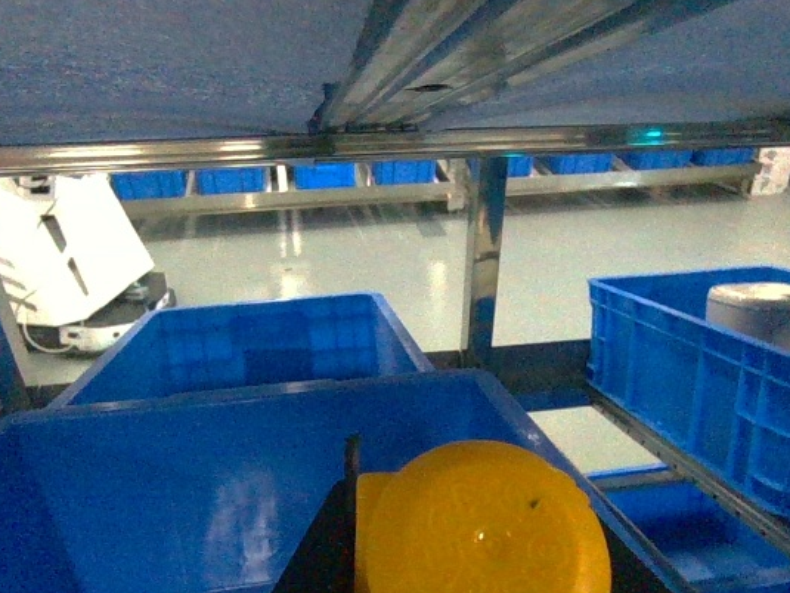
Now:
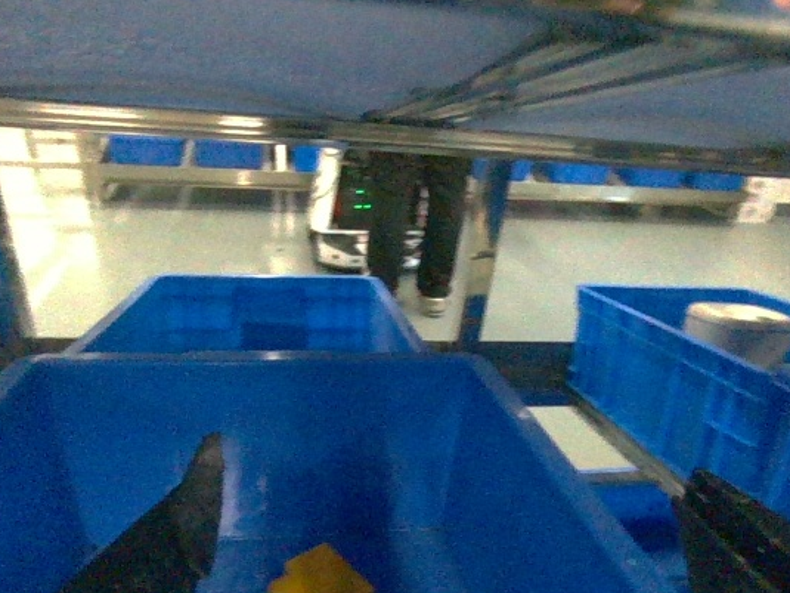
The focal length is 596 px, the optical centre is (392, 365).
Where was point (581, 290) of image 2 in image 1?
[592, 284]
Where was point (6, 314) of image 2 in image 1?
[5, 365]
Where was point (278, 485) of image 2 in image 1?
[281, 526]
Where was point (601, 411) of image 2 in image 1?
[625, 409]
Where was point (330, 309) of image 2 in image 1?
[332, 329]
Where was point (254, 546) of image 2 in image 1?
[262, 592]
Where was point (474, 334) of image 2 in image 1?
[485, 340]
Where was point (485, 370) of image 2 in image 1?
[488, 384]
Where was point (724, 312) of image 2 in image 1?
[747, 293]
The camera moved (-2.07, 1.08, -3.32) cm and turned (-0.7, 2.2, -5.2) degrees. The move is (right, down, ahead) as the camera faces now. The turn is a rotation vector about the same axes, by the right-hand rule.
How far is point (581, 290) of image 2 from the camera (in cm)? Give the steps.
Same point in image 1: (592, 284)
Lens distortion: small
Corrected for the turn = (592, 284) rotated by (0.7, -2.2, 5.2) degrees = (574, 295)
Shift in x = 574 - 581 = -7 px, too small to triangulate
Estimated depth: about 94.1 cm
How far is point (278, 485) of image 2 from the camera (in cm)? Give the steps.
Same point in image 1: (281, 526)
Lens distortion: small
Corrected for the turn = (281, 526) rotated by (0.7, -2.2, 5.2) degrees = (244, 508)
Shift in x = 244 - 278 = -34 px
Pixels from centre = 244 - 392 = -148 px
Depth = (focal length * move right - pixels from centre * move ahead) / shift = (596 * (-2.07) - (-148) * (-3.32)) / (-34) = (-1233.72 - 491.36) / (-34) = -1725.08 / (-34) = 50.7 cm
